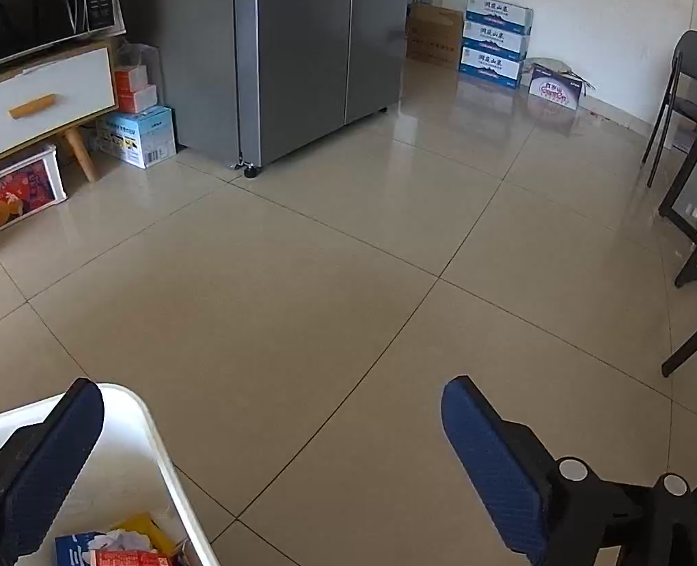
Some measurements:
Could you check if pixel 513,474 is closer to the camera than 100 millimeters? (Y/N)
Y
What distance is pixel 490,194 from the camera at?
Close to 115.3 centimeters.
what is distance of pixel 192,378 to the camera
Roughly 60.1 centimeters.
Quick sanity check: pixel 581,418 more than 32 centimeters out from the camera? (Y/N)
Y
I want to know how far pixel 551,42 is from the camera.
Pixel 551,42 sits about 223.2 centimeters away.
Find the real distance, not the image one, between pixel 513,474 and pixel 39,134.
roughly 110.1 centimeters
